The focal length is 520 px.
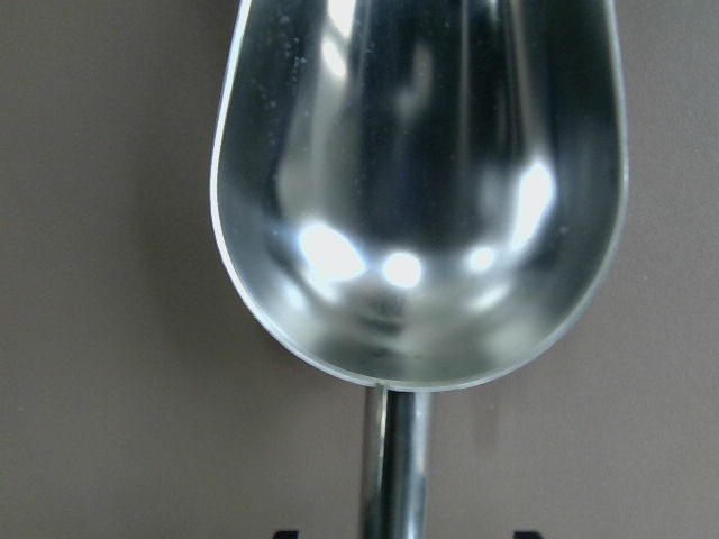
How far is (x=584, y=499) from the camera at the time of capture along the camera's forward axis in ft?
0.647

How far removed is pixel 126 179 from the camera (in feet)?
0.608

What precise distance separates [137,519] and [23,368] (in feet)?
0.248

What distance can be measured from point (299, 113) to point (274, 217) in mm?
27

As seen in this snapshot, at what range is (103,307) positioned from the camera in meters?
0.195

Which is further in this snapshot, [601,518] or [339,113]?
[601,518]

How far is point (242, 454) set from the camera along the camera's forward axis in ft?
0.664

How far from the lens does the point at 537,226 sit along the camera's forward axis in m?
0.137

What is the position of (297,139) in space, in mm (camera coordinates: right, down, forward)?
(-16, -32, 131)

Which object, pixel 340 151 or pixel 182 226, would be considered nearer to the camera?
pixel 340 151

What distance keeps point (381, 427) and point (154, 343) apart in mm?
91

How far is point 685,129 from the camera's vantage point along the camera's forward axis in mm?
171

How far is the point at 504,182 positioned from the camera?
0.454 feet

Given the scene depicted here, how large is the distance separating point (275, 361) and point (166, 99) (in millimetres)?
101

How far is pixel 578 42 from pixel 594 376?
0.116 m

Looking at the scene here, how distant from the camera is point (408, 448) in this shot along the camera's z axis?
0.179m

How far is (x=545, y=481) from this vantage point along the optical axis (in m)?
0.197

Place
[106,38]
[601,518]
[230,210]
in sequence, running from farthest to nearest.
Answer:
[601,518], [106,38], [230,210]

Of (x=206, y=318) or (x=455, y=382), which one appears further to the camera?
(x=206, y=318)

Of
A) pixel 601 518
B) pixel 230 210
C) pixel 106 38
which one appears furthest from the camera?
pixel 601 518

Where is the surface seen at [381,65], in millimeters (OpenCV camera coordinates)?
(5, -53, 135)

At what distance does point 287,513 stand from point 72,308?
0.377 feet

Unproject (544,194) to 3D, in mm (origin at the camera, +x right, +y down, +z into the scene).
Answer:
(48, -19, 137)
